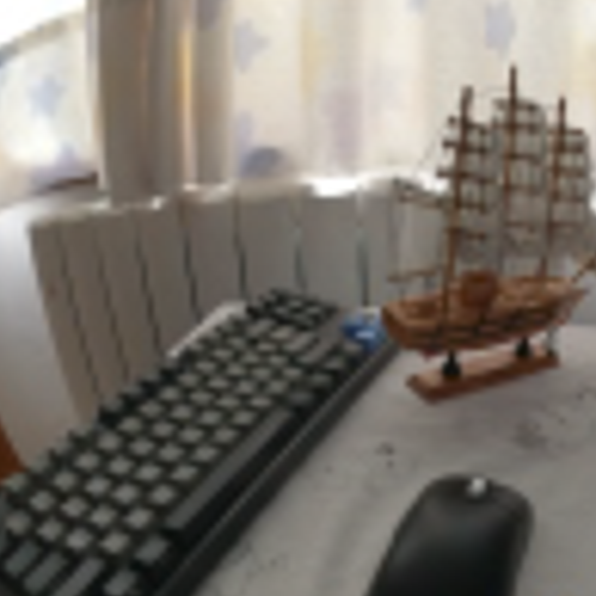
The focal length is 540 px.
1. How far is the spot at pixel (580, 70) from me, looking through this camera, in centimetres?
Depth: 60.5 centimetres.
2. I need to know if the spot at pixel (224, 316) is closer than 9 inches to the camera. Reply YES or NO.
NO
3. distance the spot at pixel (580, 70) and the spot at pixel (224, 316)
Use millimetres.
Approximately 547 millimetres.
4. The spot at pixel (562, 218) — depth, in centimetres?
Roughly 36.0 centimetres from the viewpoint.
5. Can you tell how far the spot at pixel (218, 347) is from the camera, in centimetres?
Its depth is about 41.3 centimetres.
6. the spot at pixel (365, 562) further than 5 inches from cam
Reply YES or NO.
YES
